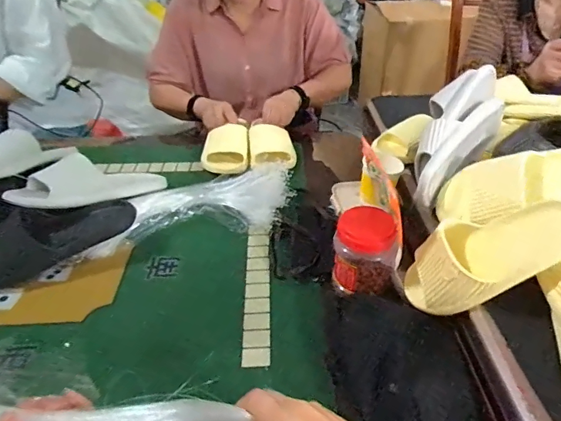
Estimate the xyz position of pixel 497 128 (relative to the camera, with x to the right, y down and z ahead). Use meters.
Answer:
(0.392, -0.148, 0.743)

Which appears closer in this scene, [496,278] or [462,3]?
[496,278]

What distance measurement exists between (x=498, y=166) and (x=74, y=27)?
1.830m

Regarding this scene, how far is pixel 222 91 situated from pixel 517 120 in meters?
0.741

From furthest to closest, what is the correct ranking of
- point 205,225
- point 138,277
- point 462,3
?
point 462,3, point 205,225, point 138,277

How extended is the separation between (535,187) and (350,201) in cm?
29.8

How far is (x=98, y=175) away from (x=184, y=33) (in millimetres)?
451

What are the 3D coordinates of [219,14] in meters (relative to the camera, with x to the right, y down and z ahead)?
(-0.154, -0.498, 1.109)

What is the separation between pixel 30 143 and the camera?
0.831m

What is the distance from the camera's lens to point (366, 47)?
238.4cm

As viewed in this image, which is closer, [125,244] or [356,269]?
[356,269]

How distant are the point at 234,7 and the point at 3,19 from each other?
0.534m

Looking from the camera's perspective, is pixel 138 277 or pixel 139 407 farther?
pixel 138 277

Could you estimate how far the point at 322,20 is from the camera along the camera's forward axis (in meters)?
1.109

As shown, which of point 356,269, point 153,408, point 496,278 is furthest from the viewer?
point 356,269

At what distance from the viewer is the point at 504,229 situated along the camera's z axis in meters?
0.508

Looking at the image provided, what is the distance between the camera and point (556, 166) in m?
0.570

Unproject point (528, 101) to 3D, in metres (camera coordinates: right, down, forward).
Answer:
(0.479, -0.210, 0.787)

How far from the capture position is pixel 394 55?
2226mm

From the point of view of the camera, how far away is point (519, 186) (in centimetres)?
54.7

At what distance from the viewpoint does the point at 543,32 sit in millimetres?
1046

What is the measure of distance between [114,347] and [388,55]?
6.626 ft

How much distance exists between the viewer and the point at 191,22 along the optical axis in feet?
3.514
